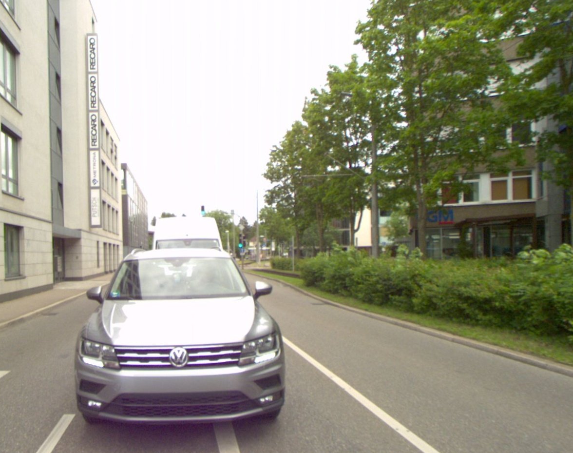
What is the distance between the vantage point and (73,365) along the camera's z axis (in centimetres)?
333

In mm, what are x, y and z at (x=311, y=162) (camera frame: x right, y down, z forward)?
(1361, -4823, 35957)

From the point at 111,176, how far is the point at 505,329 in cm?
3712

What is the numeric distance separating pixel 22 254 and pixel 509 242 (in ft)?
93.9

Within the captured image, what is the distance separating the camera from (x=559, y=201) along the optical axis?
78.0 feet

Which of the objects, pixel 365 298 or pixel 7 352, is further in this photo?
pixel 365 298

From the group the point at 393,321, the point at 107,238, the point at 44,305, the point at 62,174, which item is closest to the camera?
the point at 393,321

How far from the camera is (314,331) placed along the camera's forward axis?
993cm

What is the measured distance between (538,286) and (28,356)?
28.5 feet

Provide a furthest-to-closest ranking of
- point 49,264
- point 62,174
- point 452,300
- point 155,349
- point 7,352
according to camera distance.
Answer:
point 62,174
point 49,264
point 452,300
point 7,352
point 155,349

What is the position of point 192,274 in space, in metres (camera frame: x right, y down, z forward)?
(-1.11, 0.55, 4.96)

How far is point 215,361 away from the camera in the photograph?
3.27 meters

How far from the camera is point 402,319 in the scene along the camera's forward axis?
11362 millimetres

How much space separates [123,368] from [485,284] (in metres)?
8.15

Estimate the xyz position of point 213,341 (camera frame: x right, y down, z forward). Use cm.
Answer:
(-60, 91, 343)

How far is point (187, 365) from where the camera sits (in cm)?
317

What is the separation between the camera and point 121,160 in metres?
46.4

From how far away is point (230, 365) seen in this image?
10.8ft

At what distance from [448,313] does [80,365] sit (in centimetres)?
789

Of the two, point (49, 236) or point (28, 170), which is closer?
point (28, 170)

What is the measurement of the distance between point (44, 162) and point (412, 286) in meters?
16.2

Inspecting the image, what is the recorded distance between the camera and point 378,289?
1268 cm
